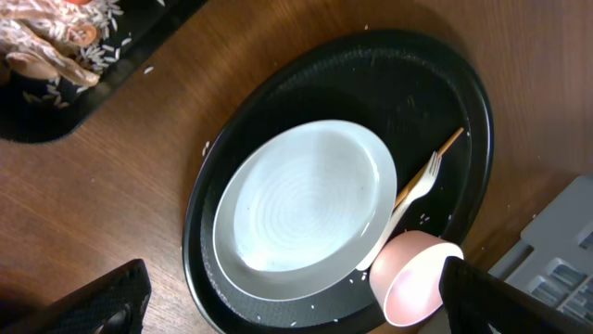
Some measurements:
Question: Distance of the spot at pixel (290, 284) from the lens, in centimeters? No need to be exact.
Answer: About 31 cm from the camera.

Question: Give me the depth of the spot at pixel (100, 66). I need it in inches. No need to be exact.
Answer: The spot at pixel (100, 66) sits about 7 in away.

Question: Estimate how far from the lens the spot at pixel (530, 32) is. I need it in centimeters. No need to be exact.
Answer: About 34 cm from the camera.

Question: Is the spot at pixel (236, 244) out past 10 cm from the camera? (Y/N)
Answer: Y

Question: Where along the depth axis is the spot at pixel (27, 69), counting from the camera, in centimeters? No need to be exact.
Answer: Somewhere near 17 cm.

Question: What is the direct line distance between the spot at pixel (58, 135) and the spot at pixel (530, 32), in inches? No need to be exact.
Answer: roughly 18 in

